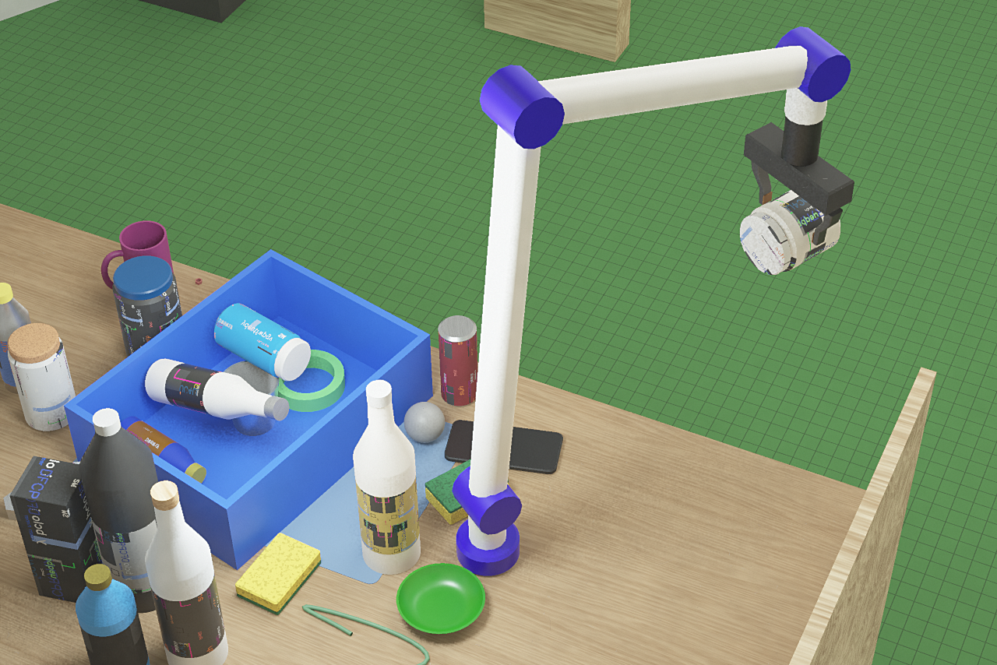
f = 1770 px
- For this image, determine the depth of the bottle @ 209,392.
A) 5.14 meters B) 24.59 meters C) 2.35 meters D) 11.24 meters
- C
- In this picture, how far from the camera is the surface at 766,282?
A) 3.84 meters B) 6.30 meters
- A
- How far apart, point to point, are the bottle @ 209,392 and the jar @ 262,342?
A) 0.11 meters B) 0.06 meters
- A
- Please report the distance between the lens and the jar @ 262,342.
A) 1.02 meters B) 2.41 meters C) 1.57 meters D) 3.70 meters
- B
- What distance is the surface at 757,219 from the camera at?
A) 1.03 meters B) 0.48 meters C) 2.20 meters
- C
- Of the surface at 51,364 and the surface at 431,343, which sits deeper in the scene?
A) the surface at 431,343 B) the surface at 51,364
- A
